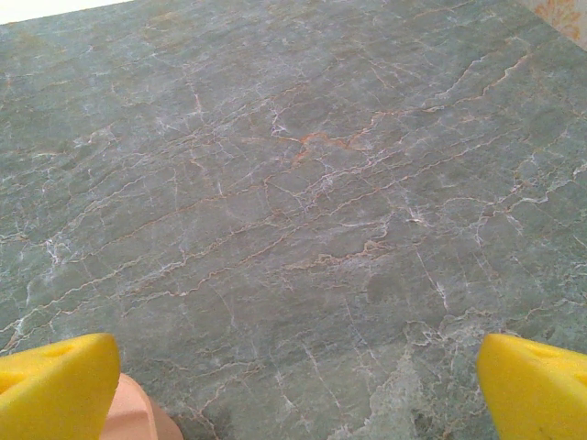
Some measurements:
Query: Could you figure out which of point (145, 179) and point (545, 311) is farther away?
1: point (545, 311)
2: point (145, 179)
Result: 2
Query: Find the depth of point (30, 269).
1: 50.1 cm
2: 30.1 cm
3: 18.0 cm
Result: 3
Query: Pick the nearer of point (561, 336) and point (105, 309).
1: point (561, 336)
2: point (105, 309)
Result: 1
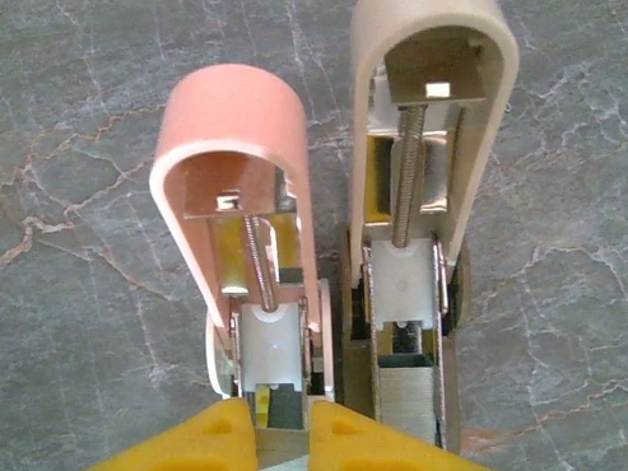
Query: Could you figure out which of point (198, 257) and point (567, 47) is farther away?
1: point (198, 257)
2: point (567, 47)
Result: 2
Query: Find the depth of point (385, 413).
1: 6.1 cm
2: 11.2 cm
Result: 2
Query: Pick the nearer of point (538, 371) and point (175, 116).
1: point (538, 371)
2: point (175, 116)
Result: 2
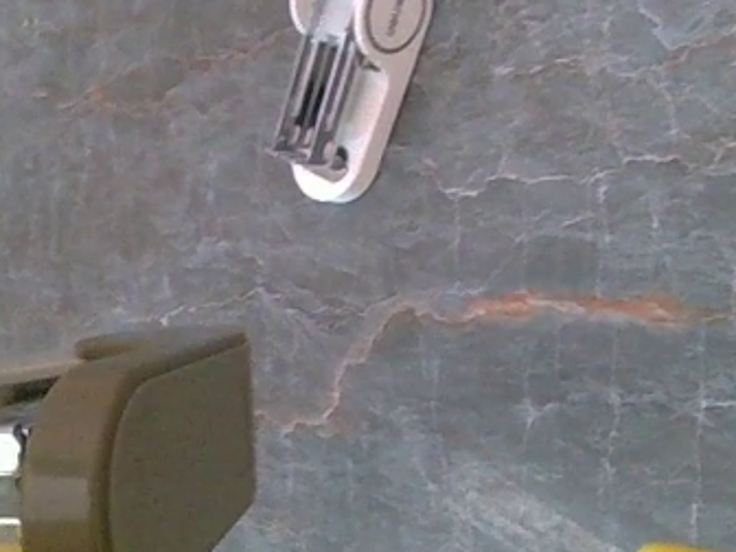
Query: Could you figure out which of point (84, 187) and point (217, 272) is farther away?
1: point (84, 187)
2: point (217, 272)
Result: 1
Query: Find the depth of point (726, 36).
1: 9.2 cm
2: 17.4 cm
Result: 2
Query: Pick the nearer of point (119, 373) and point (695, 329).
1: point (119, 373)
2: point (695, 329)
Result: 1
